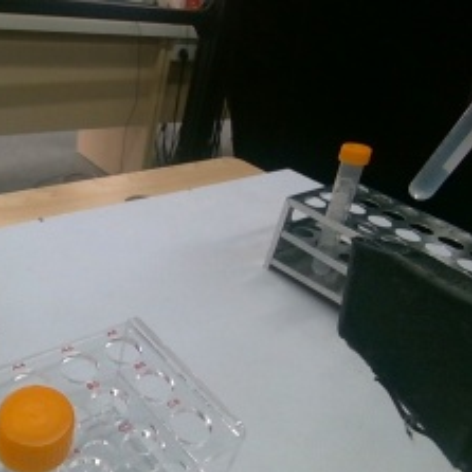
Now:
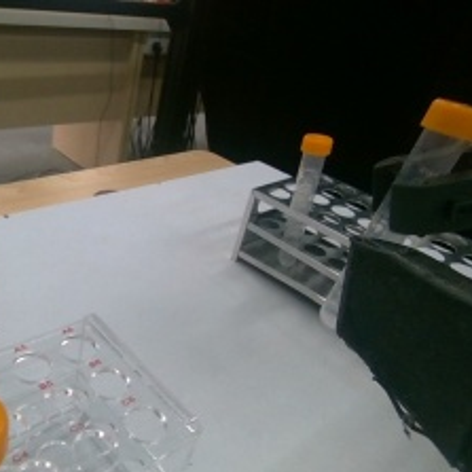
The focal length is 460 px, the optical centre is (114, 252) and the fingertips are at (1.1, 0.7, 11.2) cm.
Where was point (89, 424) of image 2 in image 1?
[135, 424]
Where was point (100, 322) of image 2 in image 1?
[143, 326]
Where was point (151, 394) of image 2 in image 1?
[196, 397]
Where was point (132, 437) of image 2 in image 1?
[179, 438]
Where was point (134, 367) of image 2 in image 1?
[178, 370]
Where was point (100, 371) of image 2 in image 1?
[144, 373]
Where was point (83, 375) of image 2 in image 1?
[123, 377]
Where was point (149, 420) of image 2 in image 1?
[194, 422]
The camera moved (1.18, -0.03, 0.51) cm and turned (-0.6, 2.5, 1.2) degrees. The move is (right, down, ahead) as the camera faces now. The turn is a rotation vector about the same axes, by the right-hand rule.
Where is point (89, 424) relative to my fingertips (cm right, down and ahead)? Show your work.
Match in image 1: (135, 424)
Lens distortion: small
Without the rotation = (135, 424) rotated by (0.6, -2.5, -1.2) degrees = (118, 418)
Shift in x = 118 − 89 = 29 px
Pixels from centre = 118 − 114 = 4 px
Depth = (focal length × move right − pixels from centre × move ahead) / shift = (460 × 1.18 − 4 × 0.51) / 29 = (542.8 − 2.04) / 29 = 540.76 / 29 = 18.6 cm
Right of the camera = (x − centre x) × depth / focal length = (89 − 114) × 18.6 / 460 = -1.0 cm
Down from the camera = (y − centre y) × depth / focal length = (424 − 252) × 18.6 / 460 = 7.0 cm
From the fingertips = (right, down, depth) − fingertips = (-1.0, 7.0, 18.6) − (1.1, 0.7, 11.2) = (-2.1, 6.3, 7.4) cm
Would closing now pinch that exact spot? no
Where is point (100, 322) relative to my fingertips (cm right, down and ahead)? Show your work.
Match in image 1: (143, 326)
Lens distortion: small
Without the rotation = (143, 326) rotated by (0.6, -2.5, -1.2) degrees = (124, 321)
Shift in x = 124 − 100 = 24 px
Pixels from centre = 124 − 114 = 10 px
Depth = (focal length × move right − pixels from centre × move ahead) / shift = (460 × 1.18 − 10 × 0.51) / 24 = (542.8 − 5.1) / 24 = 537.7 / 24 = 22.4 cm
Right of the camera = (x − centre x) × depth / focal length = (100 − 114) × 22.4 / 460 = -0.7 cm
Down from the camera = (y − centre y) × depth / focal length = (322 − 252) × 22.4 / 460 = 3.4 cm
From the fingertips = (right, down, depth) − fingertips = (-0.7, 3.4, 22.4) − (1.1, 0.7, 11.2) = (-1.8, 2.7, 11.2) cm
Would closing now pinch that exact spot? no
